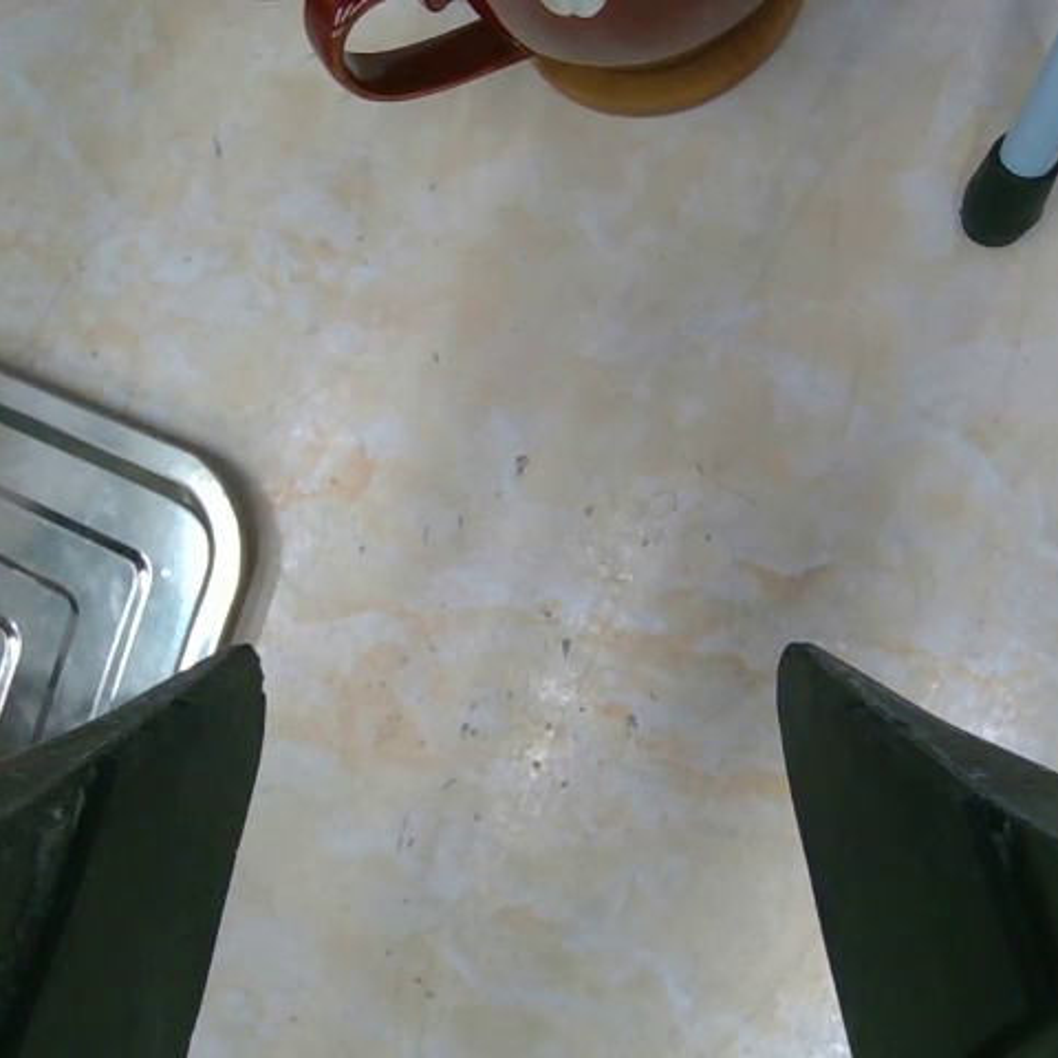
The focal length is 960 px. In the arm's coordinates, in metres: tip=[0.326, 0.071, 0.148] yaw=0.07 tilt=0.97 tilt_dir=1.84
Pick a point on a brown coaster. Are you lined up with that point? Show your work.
Brown coaster: pixel (671, 87)
Where the gripper would land if lowered vertically: (658, 638)
Offset right in the image ~ 0.008 m
Offset up in the image ~ 0.157 m
Image right, in the arm's axes = (cos(yaw), sin(yaw)) = (cos(0.07), sin(0.07)) = (0.998, 0.070)
Image up, in the arm's axes = (-sin(yaw), cos(yaw)) = (-0.070, 0.998)
Move = offset right * image right + offset up * image up = 0.008 * (0.998, 0.070) + 0.157 * (-0.070, 0.998) = (-0.003, 0.157) m
New position = tip + move = (0.326, 0.071) + (-0.003, 0.157) = (0.323, 0.228) m
Distance to move = sqrt((-0.003)**2 + 0.157**2) = 0.157 m
Lined up (within 0.02 m)? 0.157 >= 0.02, so no
